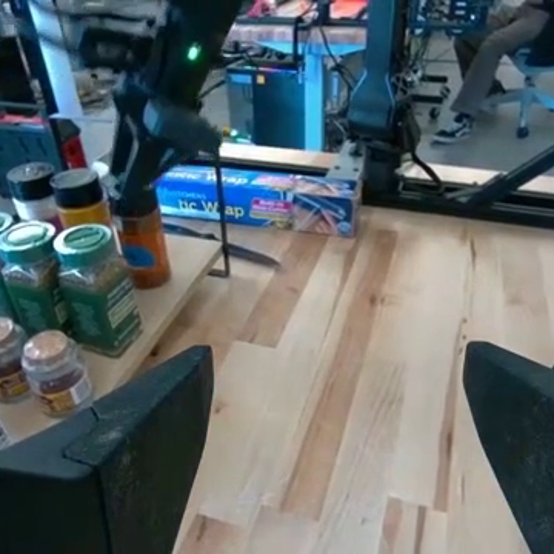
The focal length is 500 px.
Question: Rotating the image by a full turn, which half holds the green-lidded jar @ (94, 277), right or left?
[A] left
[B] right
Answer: A

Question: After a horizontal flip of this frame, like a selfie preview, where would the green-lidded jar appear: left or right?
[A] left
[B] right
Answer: B

